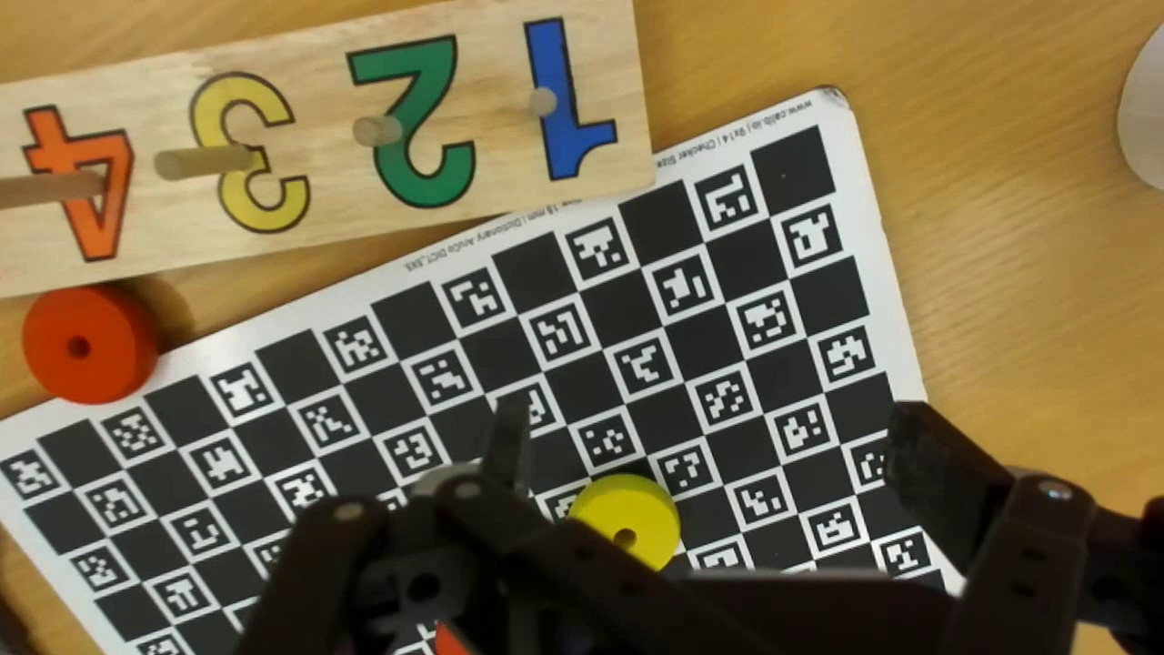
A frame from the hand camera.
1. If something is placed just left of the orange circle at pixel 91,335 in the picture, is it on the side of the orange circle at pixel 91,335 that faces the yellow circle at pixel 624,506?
No.
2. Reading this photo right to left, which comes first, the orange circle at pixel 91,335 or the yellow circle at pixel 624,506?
The yellow circle.
